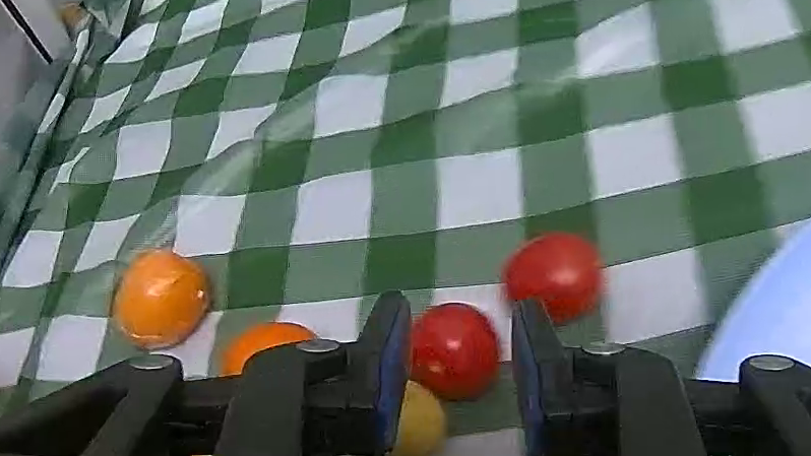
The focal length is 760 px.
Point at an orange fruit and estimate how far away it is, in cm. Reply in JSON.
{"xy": [161, 300], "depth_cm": 27.7}
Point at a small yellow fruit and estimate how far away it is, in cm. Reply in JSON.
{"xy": [420, 433], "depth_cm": 22.1}
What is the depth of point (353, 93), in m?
0.356
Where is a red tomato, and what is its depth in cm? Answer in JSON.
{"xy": [454, 341], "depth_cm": 23.2}
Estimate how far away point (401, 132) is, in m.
0.329
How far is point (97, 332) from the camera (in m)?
0.303
